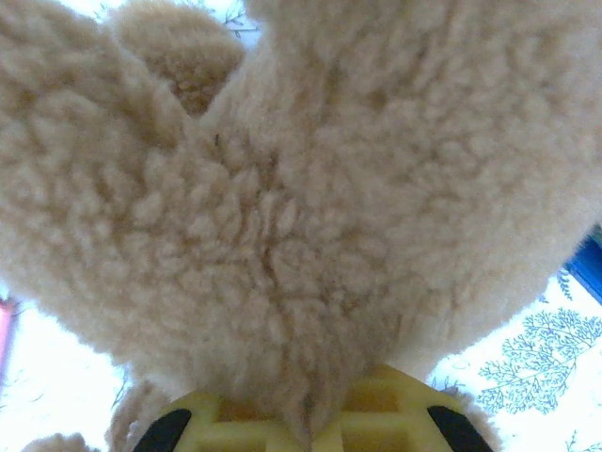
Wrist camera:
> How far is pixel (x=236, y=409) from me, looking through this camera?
approximately 6.9 cm
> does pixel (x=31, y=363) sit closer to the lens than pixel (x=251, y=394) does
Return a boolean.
false
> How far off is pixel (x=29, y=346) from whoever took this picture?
approximately 16.2 cm
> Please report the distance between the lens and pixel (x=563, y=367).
approximately 19.2 cm
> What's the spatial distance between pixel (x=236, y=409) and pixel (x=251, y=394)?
approximately 0.5 cm
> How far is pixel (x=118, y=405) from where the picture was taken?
approximately 17.1 cm
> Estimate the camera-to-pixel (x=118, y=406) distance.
approximately 17.0 cm
